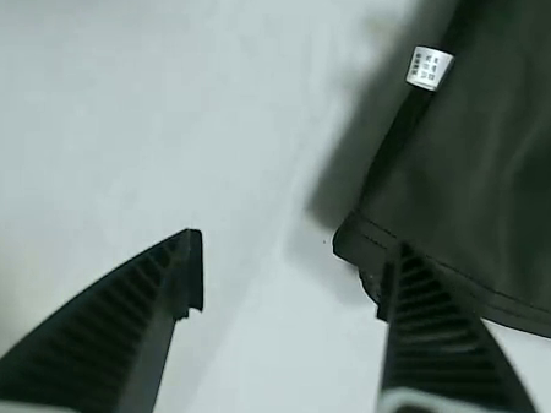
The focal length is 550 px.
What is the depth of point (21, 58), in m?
0.216
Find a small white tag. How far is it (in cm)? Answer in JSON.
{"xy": [427, 68], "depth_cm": 21.1}
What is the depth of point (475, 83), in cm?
21.6
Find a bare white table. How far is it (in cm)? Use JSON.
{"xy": [50, 60], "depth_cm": 21.8}
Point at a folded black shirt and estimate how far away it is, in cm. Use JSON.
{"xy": [514, 172], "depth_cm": 23.8}
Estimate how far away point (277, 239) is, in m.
0.246
